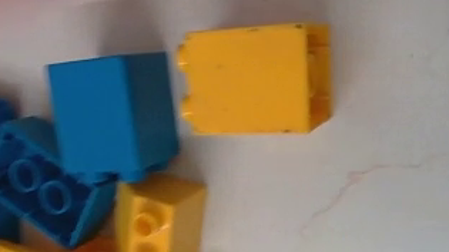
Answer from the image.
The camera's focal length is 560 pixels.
<question>Measure the yellow brick for me, longest side. No need to be exact.</question>
<answer>about 48 mm</answer>
<question>How much is the width of the yellow brick? No need to be exact.</question>
<answer>about 31 mm</answer>
<question>Depth to the yellow brick, please. No need to be exact.</question>
<answer>about 165 mm</answer>
